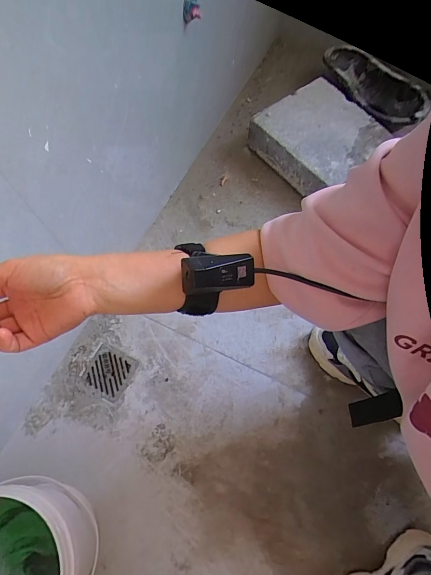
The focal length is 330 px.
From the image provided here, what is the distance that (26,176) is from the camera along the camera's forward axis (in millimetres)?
435

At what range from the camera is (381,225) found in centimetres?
26.9

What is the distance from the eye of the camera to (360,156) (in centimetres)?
82.6

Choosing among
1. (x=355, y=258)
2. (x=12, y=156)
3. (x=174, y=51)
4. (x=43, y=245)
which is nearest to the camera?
(x=355, y=258)

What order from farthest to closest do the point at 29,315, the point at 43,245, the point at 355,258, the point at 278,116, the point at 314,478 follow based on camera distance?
the point at 278,116 > the point at 314,478 > the point at 43,245 > the point at 29,315 > the point at 355,258

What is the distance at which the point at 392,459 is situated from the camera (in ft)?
2.16

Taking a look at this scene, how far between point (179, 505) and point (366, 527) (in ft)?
1.13

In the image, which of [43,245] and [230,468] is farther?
[230,468]

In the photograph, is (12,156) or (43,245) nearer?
(12,156)

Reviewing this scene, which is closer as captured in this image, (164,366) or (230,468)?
(230,468)

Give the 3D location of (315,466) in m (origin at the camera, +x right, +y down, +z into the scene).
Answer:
(0.195, 0.350, 0.652)

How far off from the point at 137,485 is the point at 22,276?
516 millimetres

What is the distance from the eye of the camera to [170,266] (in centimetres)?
32.7

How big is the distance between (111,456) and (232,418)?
0.812 ft

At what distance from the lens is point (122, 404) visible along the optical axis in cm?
68.5

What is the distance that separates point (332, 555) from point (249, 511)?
0.16 meters

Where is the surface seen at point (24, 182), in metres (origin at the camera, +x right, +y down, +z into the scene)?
(-0.251, -0.138, 0.437)

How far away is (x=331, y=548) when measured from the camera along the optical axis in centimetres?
59.9

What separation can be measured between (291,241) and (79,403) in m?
0.57

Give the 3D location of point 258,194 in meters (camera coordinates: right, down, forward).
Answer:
(0.116, -0.252, 0.904)

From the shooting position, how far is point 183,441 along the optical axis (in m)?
0.66

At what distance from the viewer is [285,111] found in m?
0.88

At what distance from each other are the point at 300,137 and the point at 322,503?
2.688 ft
